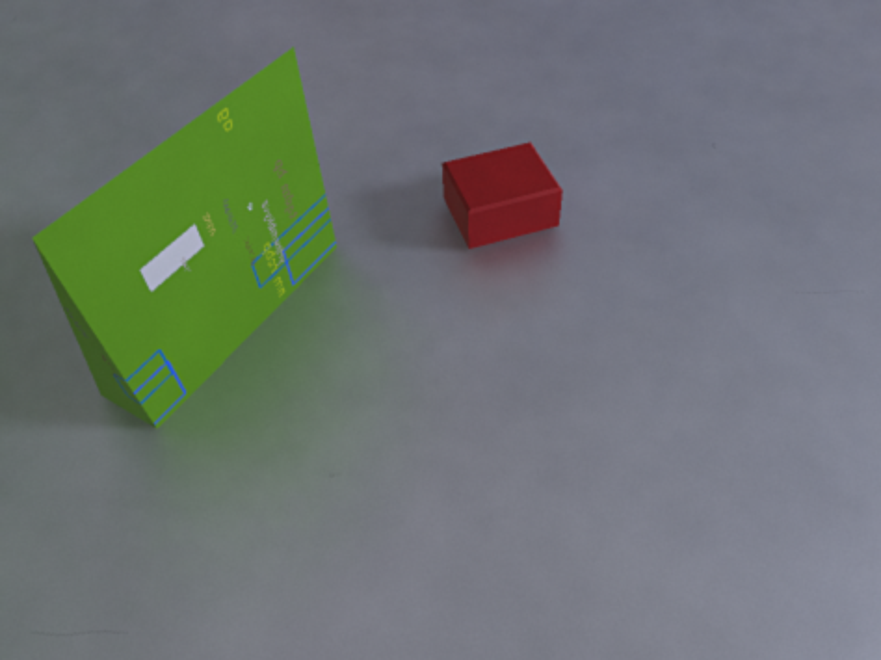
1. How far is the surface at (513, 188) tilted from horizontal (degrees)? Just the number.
1
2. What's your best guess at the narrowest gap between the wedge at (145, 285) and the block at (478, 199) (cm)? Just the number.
5.1
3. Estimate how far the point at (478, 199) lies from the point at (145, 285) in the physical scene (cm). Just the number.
12.8
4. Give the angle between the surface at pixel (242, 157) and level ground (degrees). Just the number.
90
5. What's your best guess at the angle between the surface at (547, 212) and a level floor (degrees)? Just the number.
90
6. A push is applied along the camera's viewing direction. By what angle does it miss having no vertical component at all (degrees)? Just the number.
51
